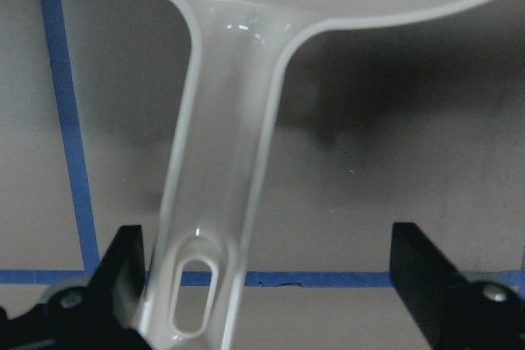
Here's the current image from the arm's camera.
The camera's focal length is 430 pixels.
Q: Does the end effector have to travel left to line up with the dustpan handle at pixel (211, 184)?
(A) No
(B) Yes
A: (B)
